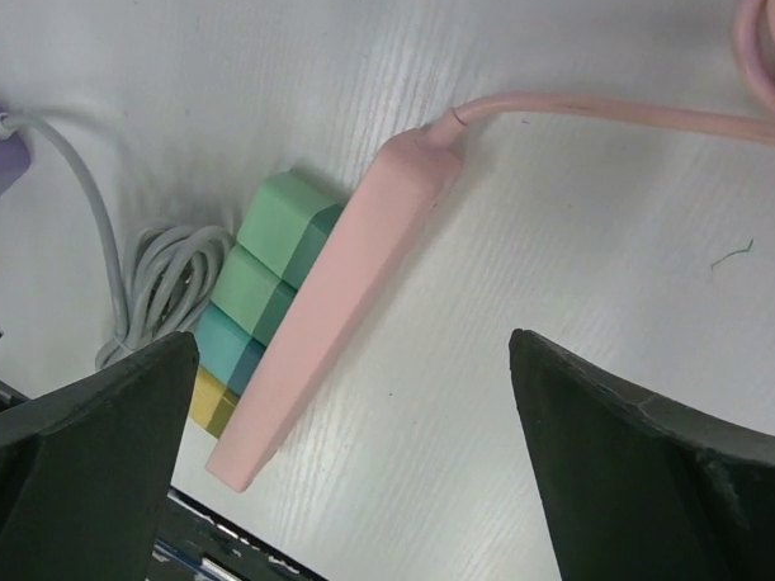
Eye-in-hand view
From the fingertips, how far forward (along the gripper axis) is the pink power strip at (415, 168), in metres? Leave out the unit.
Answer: 0.082
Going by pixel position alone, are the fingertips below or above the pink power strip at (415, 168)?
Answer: below
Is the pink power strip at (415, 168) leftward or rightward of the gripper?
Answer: right
